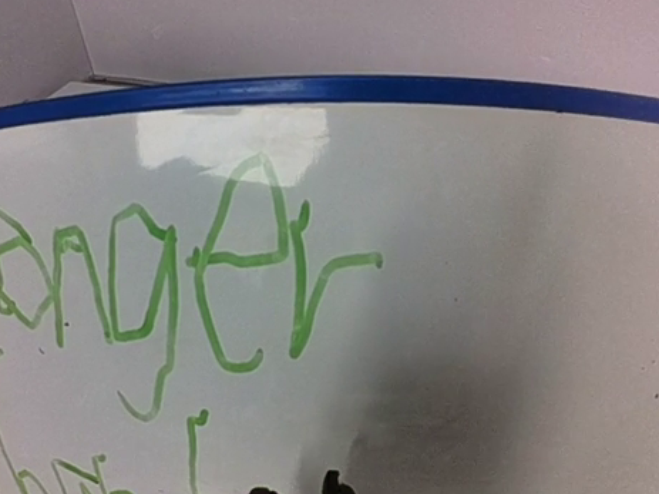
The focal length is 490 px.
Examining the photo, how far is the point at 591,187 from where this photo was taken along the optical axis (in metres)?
0.101

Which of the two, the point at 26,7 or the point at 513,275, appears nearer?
the point at 513,275

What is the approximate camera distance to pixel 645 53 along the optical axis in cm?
33.5

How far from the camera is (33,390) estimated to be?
130mm

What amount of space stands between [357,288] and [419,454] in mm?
51

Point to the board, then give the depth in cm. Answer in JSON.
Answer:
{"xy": [537, 289], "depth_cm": 10.9}

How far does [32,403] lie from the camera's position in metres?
0.131

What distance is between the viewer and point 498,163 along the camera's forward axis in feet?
0.334

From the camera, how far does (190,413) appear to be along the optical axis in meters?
0.126

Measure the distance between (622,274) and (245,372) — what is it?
0.098 metres

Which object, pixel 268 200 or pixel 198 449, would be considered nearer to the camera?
pixel 268 200

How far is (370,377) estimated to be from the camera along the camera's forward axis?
0.387 feet

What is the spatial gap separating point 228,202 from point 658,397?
128 mm

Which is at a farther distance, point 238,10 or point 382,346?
point 238,10

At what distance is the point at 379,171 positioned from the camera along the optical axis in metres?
0.105

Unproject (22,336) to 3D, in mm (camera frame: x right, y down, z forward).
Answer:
(-91, 26, 124)

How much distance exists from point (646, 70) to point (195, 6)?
0.482m

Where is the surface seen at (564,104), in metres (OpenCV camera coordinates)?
(0.052, -0.031, 0.097)
